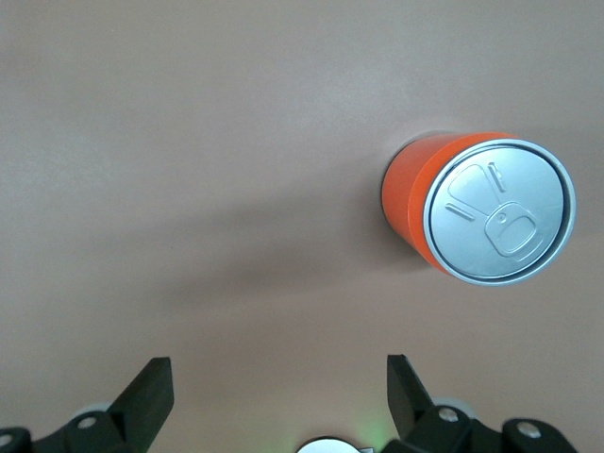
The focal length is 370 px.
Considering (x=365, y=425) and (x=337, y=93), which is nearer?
(x=337, y=93)

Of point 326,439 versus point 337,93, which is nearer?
point 337,93

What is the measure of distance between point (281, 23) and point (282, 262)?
1.240 ft

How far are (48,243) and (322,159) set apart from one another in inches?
19.59

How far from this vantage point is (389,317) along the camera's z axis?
65.0cm

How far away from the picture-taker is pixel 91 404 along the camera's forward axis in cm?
70.8

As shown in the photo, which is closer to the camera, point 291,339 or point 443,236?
point 443,236

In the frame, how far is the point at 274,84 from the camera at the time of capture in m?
0.565

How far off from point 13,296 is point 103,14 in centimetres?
51.4

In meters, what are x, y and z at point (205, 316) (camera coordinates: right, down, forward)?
(-0.179, 0.160, 0.659)

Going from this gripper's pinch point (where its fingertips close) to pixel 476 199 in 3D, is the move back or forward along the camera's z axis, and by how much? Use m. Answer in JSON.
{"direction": "forward", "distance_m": 0.230}

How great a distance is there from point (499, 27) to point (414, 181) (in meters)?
0.308

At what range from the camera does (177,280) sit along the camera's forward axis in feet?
2.112

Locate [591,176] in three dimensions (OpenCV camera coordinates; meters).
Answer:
(0.463, -0.082, 0.584)

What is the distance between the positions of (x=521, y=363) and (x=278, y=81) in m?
0.654

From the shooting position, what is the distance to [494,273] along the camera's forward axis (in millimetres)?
415

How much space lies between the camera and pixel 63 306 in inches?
26.02

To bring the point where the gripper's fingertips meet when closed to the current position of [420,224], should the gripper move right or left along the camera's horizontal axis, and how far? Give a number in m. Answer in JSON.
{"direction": "right", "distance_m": 0.141}

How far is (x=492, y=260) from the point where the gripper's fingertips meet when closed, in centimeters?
33.3

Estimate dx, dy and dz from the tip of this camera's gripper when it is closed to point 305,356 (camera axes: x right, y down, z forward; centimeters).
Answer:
(1.3, 17.7, 50.9)

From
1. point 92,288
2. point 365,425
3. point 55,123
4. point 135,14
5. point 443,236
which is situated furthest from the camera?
point 365,425

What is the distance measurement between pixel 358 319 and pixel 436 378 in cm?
19.2

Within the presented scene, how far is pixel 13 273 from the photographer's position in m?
0.647

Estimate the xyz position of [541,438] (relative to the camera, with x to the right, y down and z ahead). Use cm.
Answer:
(6.0, 5.3, 9.2)

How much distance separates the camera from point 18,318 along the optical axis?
66.8 cm

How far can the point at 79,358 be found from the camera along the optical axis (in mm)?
685

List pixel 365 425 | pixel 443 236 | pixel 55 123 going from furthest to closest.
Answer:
pixel 365 425
pixel 55 123
pixel 443 236
